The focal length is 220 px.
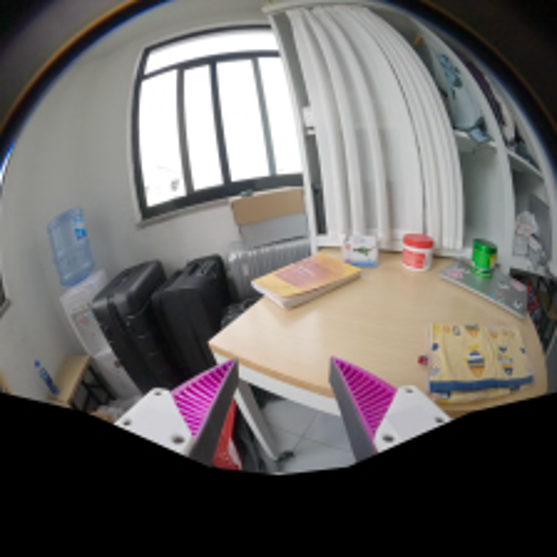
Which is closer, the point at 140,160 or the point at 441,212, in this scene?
the point at 441,212

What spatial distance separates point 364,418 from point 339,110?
2.492 feet

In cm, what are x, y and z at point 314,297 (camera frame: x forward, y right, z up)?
(47.6, 7.9, -4.2)

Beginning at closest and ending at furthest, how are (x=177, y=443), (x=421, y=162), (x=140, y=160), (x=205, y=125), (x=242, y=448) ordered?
(x=177, y=443), (x=421, y=162), (x=242, y=448), (x=140, y=160), (x=205, y=125)

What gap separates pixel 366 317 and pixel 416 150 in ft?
1.72

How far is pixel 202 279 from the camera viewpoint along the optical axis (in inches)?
33.41

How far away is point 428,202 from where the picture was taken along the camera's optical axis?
1.654 feet

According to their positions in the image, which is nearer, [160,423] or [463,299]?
[160,423]

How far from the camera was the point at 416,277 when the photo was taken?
0.49 meters

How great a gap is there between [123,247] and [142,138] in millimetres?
723

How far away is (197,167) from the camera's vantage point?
114.7 centimetres

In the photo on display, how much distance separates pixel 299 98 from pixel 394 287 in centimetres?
71.7

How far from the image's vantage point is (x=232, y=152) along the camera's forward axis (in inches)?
45.95

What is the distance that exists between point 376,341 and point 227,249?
998 millimetres

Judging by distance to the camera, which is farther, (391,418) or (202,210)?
(202,210)

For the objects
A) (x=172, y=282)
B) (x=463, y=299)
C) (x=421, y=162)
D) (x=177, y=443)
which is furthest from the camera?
(x=172, y=282)

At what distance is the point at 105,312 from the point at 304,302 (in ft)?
2.55

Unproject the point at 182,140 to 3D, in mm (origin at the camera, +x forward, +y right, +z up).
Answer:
(1047, -595, 851)

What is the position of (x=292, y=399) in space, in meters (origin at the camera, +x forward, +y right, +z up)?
(0.301, 0.021, -0.188)

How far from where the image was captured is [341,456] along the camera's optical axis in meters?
0.63

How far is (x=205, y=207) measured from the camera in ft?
3.55

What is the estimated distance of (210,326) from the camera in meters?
0.82

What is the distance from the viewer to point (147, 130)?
3.104 feet
